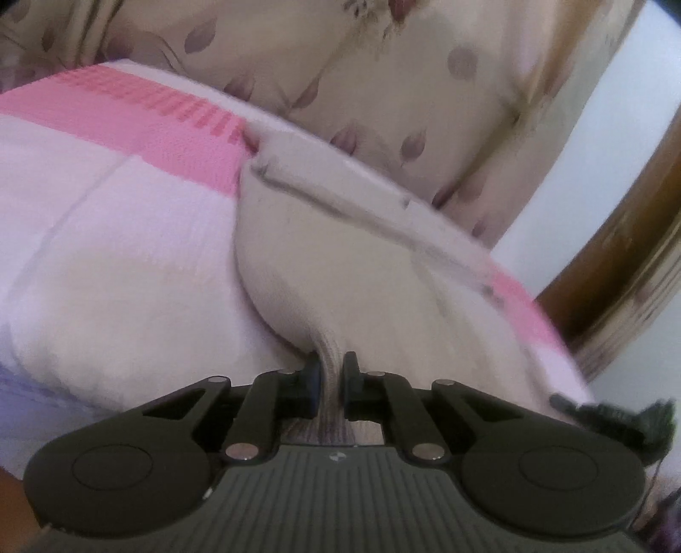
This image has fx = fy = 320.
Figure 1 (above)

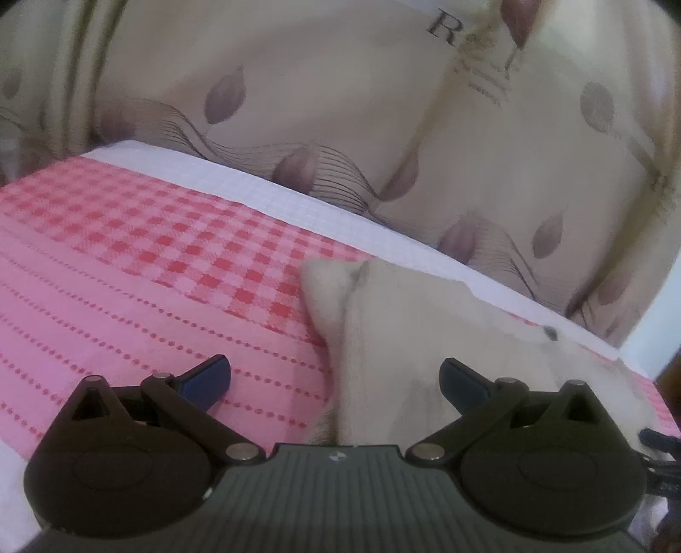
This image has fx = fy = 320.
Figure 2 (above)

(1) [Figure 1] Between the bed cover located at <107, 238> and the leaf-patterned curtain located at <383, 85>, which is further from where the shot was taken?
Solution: leaf-patterned curtain
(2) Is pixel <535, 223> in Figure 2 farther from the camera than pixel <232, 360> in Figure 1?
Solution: Yes.
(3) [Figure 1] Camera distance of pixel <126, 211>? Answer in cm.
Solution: 18.2
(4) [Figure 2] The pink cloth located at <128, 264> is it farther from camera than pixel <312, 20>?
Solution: No.
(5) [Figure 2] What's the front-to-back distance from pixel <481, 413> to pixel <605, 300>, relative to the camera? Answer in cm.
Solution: 35.1
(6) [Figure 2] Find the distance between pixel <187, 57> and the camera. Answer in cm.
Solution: 30.5
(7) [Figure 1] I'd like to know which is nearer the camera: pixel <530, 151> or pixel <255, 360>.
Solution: pixel <255, 360>
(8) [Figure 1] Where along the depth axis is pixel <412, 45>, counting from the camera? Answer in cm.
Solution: 49.6
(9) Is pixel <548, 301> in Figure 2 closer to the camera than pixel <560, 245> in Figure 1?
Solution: Yes.
